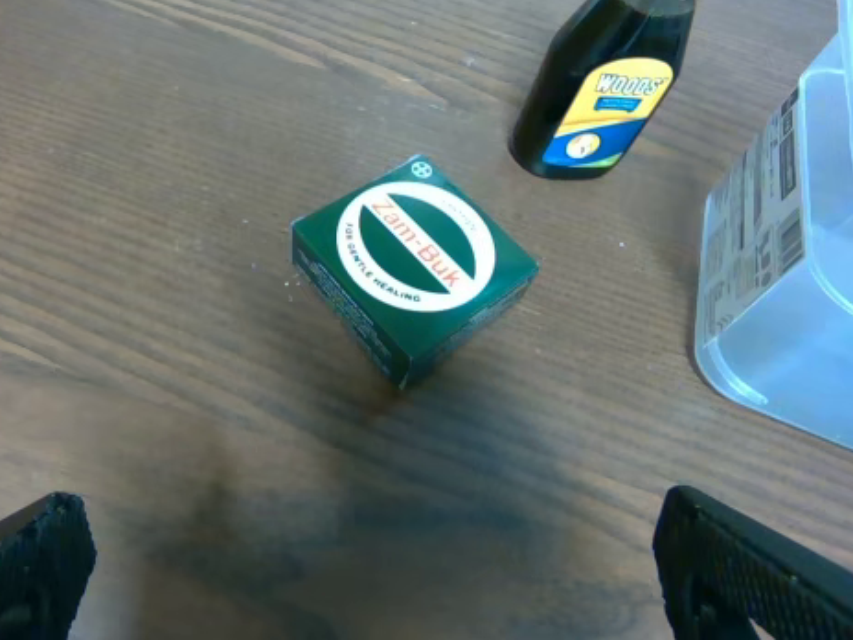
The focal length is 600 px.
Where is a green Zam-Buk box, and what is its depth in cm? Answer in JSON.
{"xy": [418, 269], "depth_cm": 20.4}
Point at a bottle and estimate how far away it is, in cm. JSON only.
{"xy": [609, 70], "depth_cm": 22.2}
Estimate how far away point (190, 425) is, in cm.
19.3
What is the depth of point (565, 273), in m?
0.24
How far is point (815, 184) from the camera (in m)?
0.18
